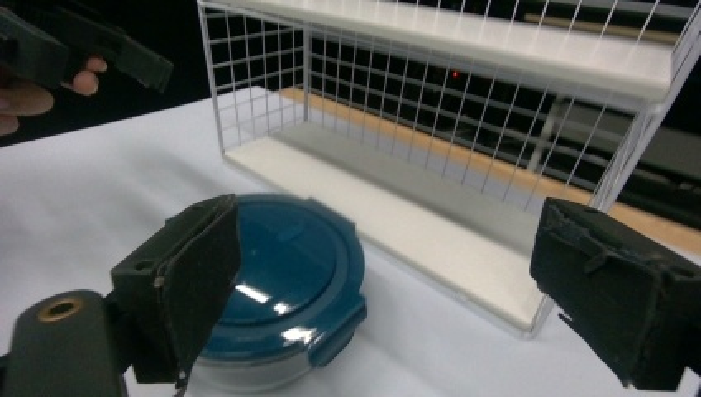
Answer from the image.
[request] Depth estimate for the surface at <283, 323>, please. (in centimetres)
[reply] 19.4 centimetres
[request] Camera-to-surface at <177, 119> range in centimetres?
[reply] 56.3 centimetres
[request] Depth estimate for the surface at <657, 315>, please. (in centimetres)
[reply] 6.2 centimetres
[request] What's the camera depth reading for the surface at <215, 171> in centimetres?
[reply] 44.9 centimetres
[request] Tell me how far into the scene the surface at <455, 182> sits, measured from the camera. (in centimetres)
[reply] 44.1 centimetres
[request] Depth estimate for the surface at <250, 166>, please. (in centimetres)
[reply] 43.8 centimetres
[request] Between the surface at <250, 166> and the surface at <215, 171>, what's the distance in centimetres?
[reply] 4.8 centimetres
